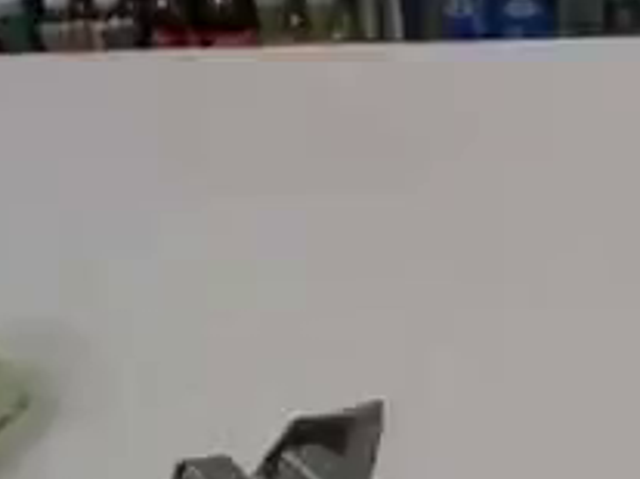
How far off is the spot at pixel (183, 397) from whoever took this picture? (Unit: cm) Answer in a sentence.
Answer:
Along the camera's viewing axis, the spot at pixel (183, 397) is 39.4 centimetres out.
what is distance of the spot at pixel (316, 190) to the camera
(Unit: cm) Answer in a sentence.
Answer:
The range from the camera to the spot at pixel (316, 190) is 50.6 centimetres.
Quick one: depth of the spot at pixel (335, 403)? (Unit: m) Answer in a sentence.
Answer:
Along the camera's viewing axis, the spot at pixel (335, 403) is 0.377 metres out.
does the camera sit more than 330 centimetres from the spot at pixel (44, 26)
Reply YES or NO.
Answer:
NO
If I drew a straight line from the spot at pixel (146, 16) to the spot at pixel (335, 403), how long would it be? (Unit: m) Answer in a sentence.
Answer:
The spot at pixel (146, 16) and the spot at pixel (335, 403) sit about 1.156 metres from each other.
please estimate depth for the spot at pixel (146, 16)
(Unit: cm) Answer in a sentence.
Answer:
Looking through the camera, the spot at pixel (146, 16) is about 145.3 centimetres away.
